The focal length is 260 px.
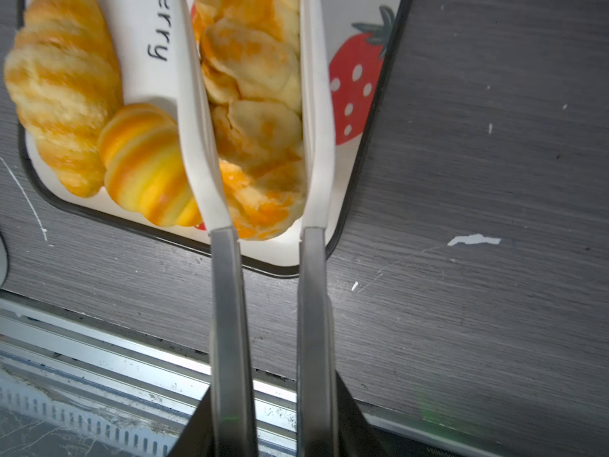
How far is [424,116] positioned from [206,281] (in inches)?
8.12

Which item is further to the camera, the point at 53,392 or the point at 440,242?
the point at 53,392

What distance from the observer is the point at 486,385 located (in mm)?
222

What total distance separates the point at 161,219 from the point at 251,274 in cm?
8.2

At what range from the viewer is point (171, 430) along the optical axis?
0.25m

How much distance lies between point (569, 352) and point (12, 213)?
0.48 meters

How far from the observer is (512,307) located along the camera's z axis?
209 millimetres

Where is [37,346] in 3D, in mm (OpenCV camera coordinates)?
(-288, 119, 245)

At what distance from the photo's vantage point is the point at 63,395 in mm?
245

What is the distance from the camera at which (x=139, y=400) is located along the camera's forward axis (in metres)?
0.24

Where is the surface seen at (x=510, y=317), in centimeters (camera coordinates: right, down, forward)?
(15.4, 6.3, 21.1)

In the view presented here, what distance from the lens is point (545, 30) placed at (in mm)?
175

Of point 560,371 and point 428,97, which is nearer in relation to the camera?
point 428,97

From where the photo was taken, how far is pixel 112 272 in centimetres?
22.1

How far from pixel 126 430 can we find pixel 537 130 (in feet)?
1.41

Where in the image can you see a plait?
[257, 119]

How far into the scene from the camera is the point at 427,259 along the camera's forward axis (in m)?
0.20

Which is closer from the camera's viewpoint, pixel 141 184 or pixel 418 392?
pixel 141 184
